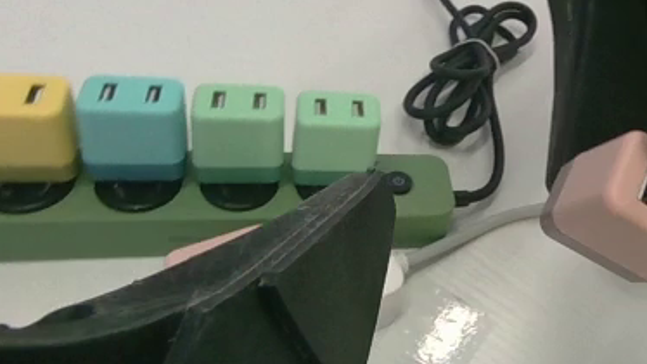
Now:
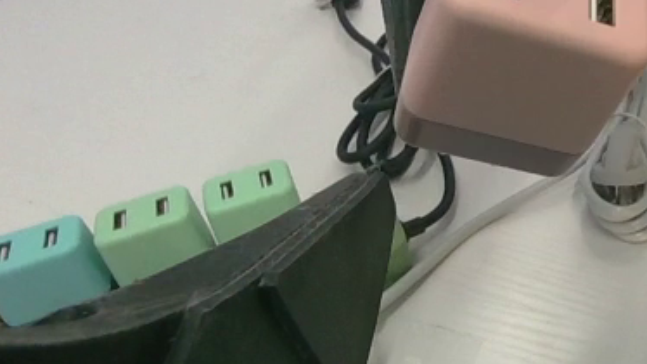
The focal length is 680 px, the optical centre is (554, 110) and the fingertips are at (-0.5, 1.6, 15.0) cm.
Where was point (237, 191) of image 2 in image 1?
[330, 111]
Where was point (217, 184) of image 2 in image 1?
[311, 98]
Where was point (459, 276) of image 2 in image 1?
[486, 258]
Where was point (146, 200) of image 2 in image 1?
[246, 89]
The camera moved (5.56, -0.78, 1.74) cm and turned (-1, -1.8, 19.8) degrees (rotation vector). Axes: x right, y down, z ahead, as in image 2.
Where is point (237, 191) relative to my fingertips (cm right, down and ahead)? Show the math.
Match in image 1: (330, 111)
Lens distortion: small
With the camera's turn undone = (330, 111) rotated by (1, 1.8, -19.8) degrees = (365, 171)
Parallax in x = 365 - 237 = 128 px
Pixels from centre = 365 - 554 = -189 px
Depth = (focal length * move right - pixels from centre * move ahead) / parallax = (680 * 5.56 - (-189) * 1.74) / 128 = (3780.8 - (-328.86)) / 128 = 4109.66 / 128 = 32.1 cm
Right of the camera = (x - centre x) * depth / focal length = (237 - 554) * 32.1 / 680 = -15.0 cm
Down from the camera = (y - centre y) * depth / focal length = (191 - 110) * 32.1 / 680 = 3.8 cm
Offset = (right, down, depth) - fingertips = (-15.0, 3.8, 32.1) - (-0.5, 1.6, 15.0) = (-14.5, 2.2, 17.1) cm
Between the fingers? no
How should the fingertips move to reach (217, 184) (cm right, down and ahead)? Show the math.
Match in image 1: (311, 98)
Lens distortion: small
With the camera's turn undone = (311, 98) rotated by (1, 1.8, -19.8) degrees = (343, 165)
Parallax in x = 343 - 217 = 126 px
Pixels from centre = 343 - 554 = -211 px
Depth = (focal length * move right - pixels from centre * move ahead) / parallax = (680 * 5.56 - (-211) * 1.74) / 126 = (3780.8 - (-367.14)) / 126 = 4147.94 / 126 = 32.9 cm
Right of the camera: about -16.5 cm
Down from the camera: about 3.6 cm
Offset = (right, down, depth) - fingertips = (-16.5, 3.6, 32.9) - (-0.5, 1.6, 15.0) = (-16.0, 2.0, 17.9) cm
Between the fingers? no
